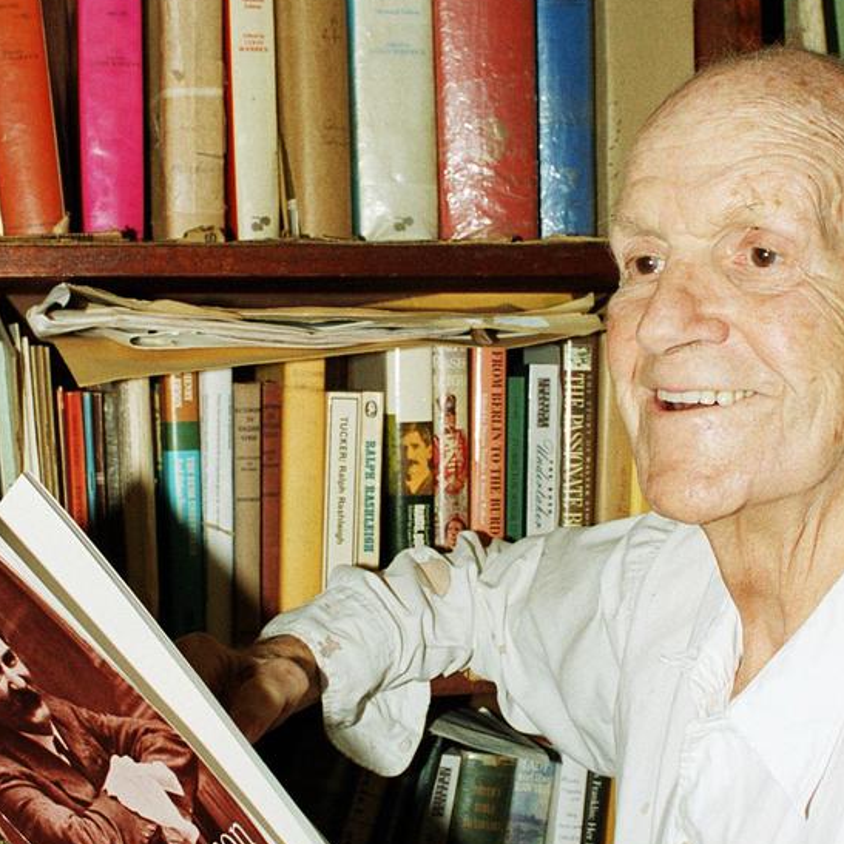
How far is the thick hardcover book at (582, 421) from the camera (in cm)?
129.8
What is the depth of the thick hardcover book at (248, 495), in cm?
124.7
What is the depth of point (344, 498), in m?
1.25
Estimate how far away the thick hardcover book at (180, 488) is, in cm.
122.3
